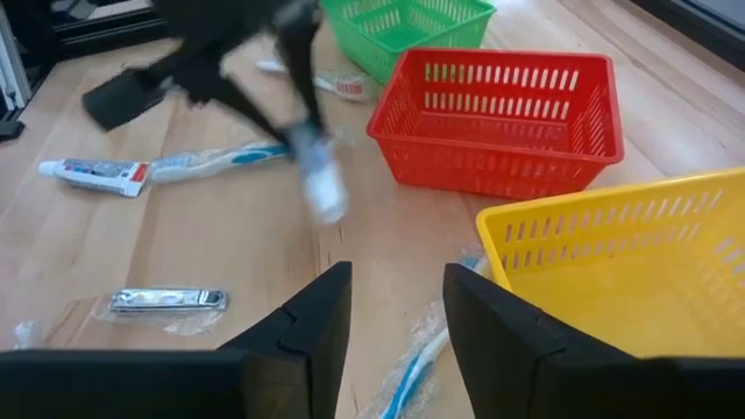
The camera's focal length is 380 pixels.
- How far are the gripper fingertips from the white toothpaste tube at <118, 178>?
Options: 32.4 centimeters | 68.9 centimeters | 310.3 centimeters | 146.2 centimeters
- 32.4 centimeters
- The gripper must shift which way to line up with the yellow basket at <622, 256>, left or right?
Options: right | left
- right
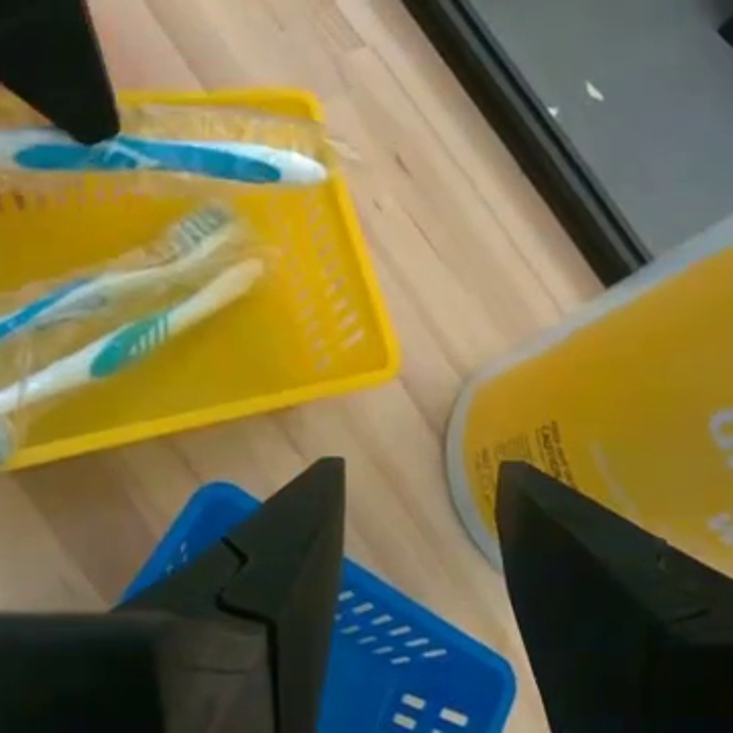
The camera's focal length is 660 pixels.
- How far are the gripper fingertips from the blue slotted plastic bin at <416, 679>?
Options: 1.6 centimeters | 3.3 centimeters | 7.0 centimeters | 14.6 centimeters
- 14.6 centimeters
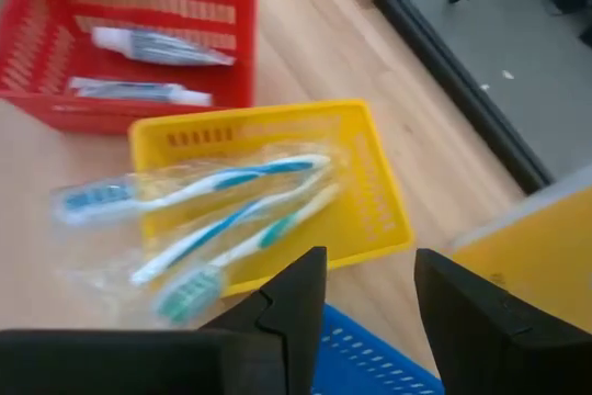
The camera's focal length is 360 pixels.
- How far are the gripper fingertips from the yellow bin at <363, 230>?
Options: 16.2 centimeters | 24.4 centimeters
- 16.2 centimeters
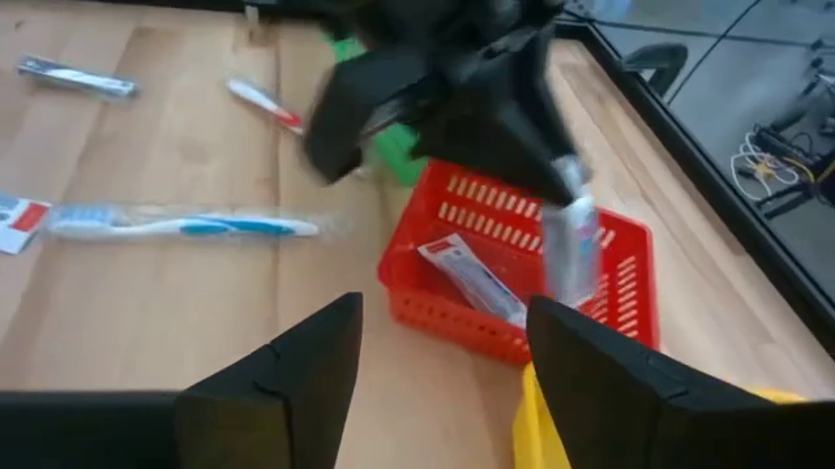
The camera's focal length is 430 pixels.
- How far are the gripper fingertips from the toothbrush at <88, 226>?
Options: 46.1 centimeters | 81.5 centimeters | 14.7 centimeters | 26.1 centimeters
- 26.1 centimeters
